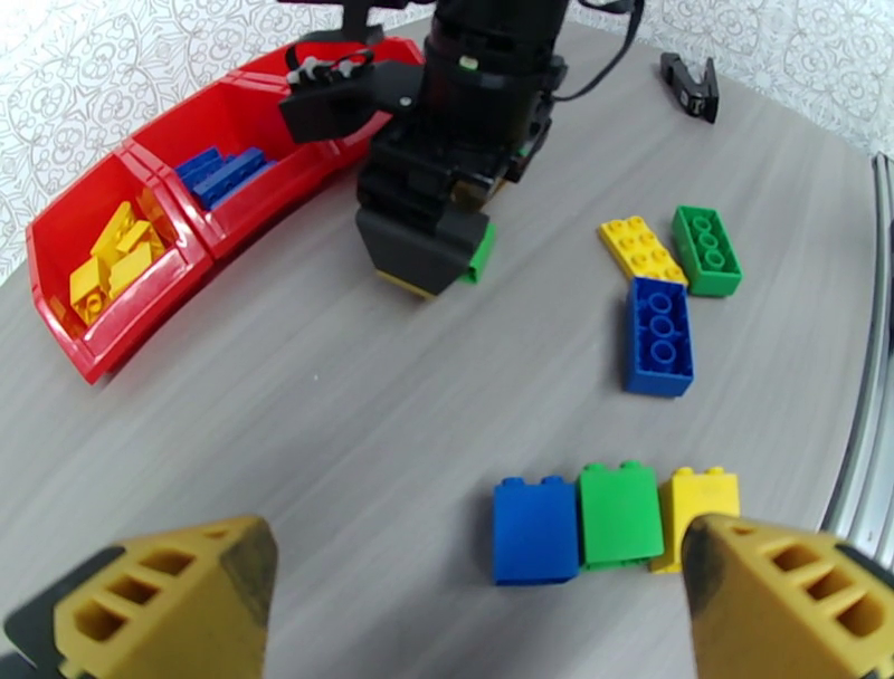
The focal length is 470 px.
- Is the blue brick located at x=216, y=187 inside a full-height crop that spans from the image's right edge to the gripper?
= no
- Facing the camera, which way do I nudge the blue lego located at x=535, y=515 so it gets nearer the blue brick located at x=216, y=187, my left or right?
= right
- Is `depth(the blue lego located at x=535, y=515) - depth(the blue brick located at x=216, y=187)` positive or negative?
= negative
- Rotate this image 180 degrees: would the yellow brick located at x=635, y=246 then appear lower than the blue lego located at x=535, y=515?
= yes
